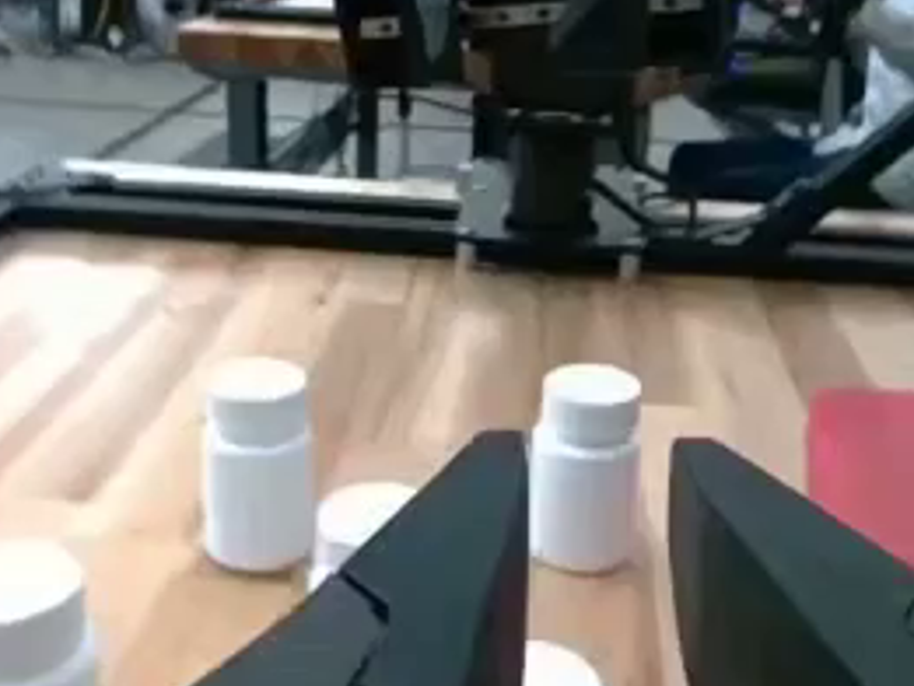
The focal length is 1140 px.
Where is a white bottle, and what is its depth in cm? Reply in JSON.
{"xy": [257, 397], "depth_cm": 39.4}
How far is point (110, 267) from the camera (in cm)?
70.6
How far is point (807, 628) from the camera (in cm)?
7.4
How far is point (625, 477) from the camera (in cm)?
41.5
